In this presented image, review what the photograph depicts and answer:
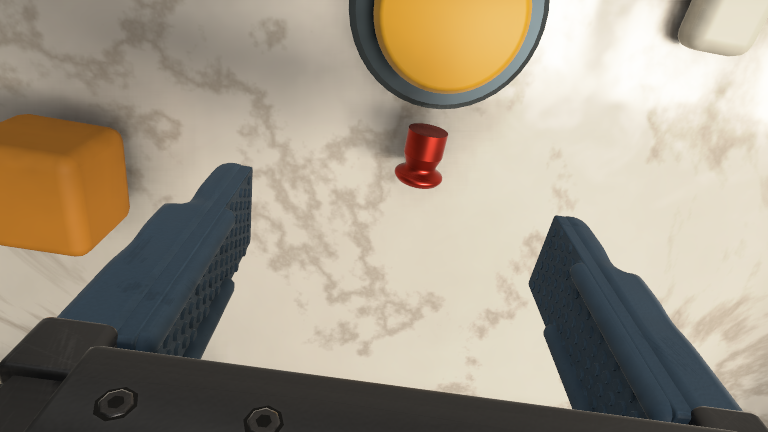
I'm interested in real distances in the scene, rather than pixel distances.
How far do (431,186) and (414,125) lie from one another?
3.5cm

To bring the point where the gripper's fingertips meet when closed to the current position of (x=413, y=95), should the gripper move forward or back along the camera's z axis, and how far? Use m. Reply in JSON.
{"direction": "forward", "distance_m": 0.120}

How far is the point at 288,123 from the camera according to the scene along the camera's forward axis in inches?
11.34

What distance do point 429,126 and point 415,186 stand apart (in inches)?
1.38

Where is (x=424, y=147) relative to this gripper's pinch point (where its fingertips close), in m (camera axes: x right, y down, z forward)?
(0.017, -0.040, 0.097)

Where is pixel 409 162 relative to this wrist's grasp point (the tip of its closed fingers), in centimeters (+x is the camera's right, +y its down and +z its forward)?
(0.9, -3.4, 10.6)

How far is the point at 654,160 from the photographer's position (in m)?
0.294

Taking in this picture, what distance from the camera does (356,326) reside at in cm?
36.6

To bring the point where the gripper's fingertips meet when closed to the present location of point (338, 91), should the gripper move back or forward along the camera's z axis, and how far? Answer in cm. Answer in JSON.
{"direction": "forward", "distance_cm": 12.5}

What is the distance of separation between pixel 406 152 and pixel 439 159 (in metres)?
0.018

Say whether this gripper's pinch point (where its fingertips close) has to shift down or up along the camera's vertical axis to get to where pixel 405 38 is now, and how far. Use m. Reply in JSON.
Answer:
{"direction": "up", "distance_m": 0.093}

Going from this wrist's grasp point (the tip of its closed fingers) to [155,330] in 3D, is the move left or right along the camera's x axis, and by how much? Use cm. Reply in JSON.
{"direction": "left", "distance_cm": 4.5}

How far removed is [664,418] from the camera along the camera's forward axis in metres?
0.085

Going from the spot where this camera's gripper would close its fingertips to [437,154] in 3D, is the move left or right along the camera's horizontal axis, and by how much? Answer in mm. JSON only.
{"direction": "right", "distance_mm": 24}

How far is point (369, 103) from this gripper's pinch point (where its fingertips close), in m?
0.147

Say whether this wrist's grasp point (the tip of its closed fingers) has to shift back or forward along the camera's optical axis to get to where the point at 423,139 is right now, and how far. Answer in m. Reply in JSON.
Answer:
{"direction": "forward", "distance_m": 0.095}

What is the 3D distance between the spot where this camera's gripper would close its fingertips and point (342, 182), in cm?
15.9

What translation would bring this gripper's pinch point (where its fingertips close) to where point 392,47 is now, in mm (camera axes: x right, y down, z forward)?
(-1, -89, 85)

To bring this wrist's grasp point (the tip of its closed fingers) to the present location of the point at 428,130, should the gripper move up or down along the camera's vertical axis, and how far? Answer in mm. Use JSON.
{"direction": "up", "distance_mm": 51}

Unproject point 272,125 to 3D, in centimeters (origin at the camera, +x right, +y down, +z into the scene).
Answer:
(-6.8, -5.6, 28.9)
